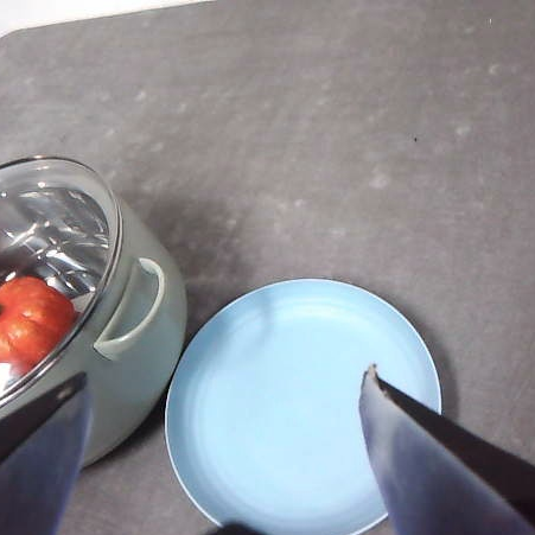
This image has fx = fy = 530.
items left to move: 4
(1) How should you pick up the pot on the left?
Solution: Grip it firmly by its side handle and keep it level so that nothing inside tips out.
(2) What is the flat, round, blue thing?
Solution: It's a plate.
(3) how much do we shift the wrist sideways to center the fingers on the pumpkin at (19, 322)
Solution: The sideways correction needed to align the end effector with the pumpkin at (19, 322) is 15.6 centimetres to the left.
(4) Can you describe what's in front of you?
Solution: A pale green pot with a shiny metallic inside stands on the left of a grey surface, with an orange-red, pumpkin-like item in it. Beside it is an empty light-blue plate. The dark tips of my gripper reach in from the bottom of the view.
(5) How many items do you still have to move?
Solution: I have 4 items left to move.
